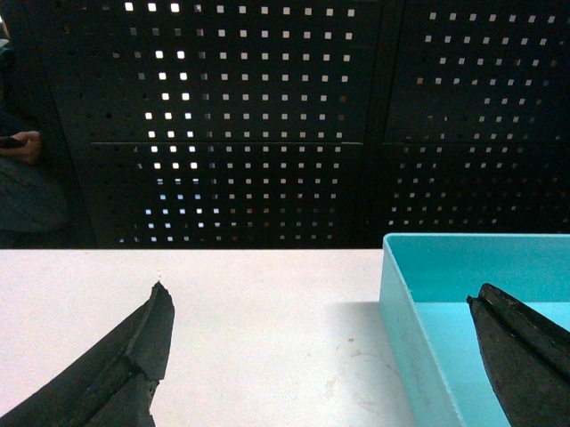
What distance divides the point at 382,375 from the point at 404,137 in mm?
523

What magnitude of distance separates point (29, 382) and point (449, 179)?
801 mm

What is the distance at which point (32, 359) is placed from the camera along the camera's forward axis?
1.245 ft

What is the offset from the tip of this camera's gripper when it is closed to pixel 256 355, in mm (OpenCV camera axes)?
(-47, 123, 288)

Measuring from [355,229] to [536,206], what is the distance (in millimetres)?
442

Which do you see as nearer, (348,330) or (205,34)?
(348,330)

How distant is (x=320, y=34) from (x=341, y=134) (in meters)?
0.191

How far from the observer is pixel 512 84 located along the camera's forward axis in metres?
0.706

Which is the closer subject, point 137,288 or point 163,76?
point 137,288

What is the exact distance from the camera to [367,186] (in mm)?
797

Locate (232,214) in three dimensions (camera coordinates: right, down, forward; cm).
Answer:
(-13.5, -1.4, 80.5)

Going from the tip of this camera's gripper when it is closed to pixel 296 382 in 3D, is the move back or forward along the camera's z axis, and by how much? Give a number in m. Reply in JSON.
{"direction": "forward", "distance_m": 0.261}

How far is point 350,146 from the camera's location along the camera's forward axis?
0.748 metres

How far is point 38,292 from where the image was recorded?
0.464 metres

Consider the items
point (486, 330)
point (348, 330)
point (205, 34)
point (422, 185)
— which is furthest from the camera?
point (422, 185)

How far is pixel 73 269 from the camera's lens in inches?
19.77

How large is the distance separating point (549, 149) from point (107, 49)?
2.989 feet

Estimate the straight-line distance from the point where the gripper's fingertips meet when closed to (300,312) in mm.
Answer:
355

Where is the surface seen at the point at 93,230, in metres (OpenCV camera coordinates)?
(-0.442, 0.022, 0.797)

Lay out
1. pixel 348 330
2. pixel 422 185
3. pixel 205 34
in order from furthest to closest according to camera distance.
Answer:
pixel 422 185 > pixel 205 34 > pixel 348 330

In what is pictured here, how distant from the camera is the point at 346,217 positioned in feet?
2.729

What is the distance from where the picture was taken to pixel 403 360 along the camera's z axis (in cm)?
35.5

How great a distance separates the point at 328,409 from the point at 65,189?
67.6cm

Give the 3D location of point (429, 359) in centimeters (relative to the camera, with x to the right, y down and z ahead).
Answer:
(10.4, 10.6, 27.2)

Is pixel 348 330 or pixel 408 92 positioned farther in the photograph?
pixel 408 92

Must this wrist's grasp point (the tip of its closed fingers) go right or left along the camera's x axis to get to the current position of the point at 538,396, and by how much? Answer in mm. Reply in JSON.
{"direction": "right", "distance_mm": 45}

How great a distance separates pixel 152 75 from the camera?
0.646m
